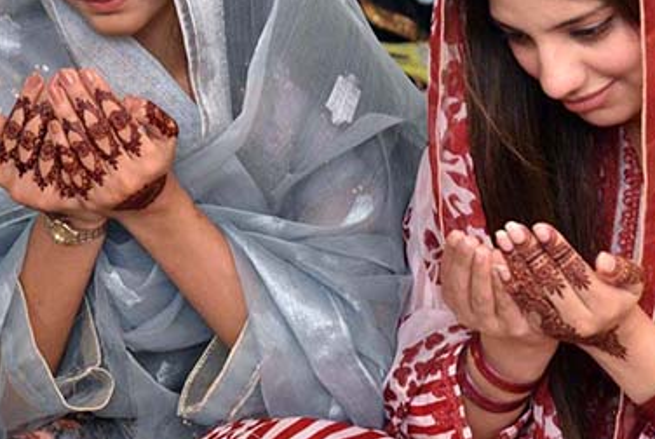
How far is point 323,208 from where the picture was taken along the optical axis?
77.6 inches

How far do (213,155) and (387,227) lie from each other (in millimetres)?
254

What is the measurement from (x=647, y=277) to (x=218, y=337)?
1.68 feet

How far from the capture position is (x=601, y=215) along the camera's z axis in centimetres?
184

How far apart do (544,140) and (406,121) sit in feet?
0.92

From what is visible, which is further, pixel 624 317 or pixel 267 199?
pixel 267 199

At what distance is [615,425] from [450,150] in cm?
35

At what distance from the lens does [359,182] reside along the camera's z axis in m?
1.99

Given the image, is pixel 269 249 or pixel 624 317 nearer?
pixel 624 317

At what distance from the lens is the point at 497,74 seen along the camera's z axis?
180 cm

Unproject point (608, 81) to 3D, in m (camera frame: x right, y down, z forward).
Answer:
(0.29, -0.14, 1.67)

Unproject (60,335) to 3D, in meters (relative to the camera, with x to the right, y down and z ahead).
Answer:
(-0.31, 0.13, 1.90)

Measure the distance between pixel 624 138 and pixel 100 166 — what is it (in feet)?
1.91

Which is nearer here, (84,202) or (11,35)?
(84,202)

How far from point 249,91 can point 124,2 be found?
188 mm

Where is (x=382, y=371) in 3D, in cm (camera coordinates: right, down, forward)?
(6, 18, 189)

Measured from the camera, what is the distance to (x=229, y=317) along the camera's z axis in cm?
186

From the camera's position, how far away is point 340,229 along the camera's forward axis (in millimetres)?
1935

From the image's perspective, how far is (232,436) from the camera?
1.79 meters

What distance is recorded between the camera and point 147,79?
1.95 metres

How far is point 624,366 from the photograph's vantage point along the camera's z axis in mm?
1592
